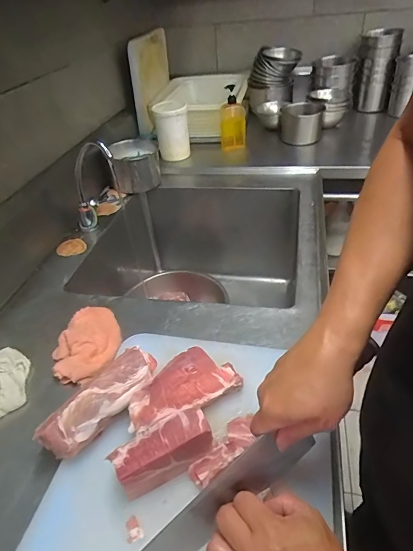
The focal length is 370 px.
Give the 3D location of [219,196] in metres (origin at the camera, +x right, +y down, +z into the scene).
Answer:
(0.042, -0.250, 1.177)

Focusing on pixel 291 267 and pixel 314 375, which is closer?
pixel 314 375

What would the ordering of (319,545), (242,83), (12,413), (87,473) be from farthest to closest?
(242,83) → (12,413) → (87,473) → (319,545)

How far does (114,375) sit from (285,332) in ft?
1.03

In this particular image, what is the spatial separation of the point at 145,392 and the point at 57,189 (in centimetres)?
63.5

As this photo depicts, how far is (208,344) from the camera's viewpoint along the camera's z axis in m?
0.63

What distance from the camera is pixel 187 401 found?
1.690 feet

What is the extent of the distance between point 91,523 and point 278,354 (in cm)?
35.6

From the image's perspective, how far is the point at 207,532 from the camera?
0.39m

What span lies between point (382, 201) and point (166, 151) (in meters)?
0.97

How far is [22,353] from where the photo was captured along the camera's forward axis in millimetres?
676

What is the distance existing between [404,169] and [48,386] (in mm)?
617

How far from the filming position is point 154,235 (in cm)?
125.1

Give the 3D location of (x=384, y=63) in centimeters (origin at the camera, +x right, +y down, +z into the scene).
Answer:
(67.1, -80.0, 139.6)

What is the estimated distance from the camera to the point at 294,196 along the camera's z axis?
1087 millimetres

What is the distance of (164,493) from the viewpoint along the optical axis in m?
0.46

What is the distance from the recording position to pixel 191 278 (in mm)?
1209

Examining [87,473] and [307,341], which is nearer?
[307,341]

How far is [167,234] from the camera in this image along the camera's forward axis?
1.24 metres

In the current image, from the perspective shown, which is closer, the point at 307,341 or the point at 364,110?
the point at 307,341

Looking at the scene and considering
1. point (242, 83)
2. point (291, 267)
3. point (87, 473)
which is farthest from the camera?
point (242, 83)

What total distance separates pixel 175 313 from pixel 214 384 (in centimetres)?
23.0

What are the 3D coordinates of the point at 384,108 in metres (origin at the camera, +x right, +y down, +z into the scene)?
(0.714, -0.669, 1.481)
